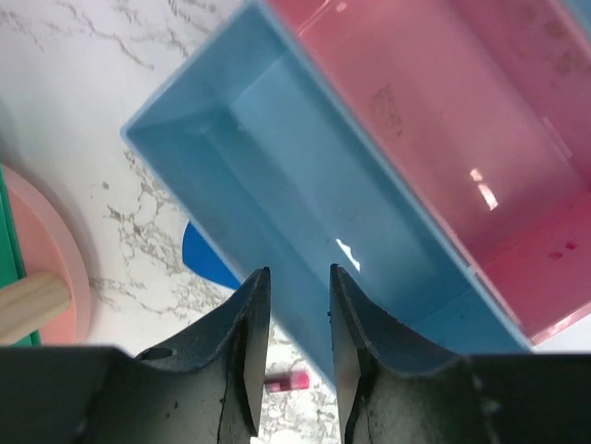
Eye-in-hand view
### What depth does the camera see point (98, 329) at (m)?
0.29

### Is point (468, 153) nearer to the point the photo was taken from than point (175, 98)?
No.

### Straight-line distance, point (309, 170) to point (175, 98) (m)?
0.08

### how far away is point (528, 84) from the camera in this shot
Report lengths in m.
0.19

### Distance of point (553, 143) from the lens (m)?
0.20

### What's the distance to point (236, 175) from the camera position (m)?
0.24

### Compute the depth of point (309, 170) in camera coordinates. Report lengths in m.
0.23

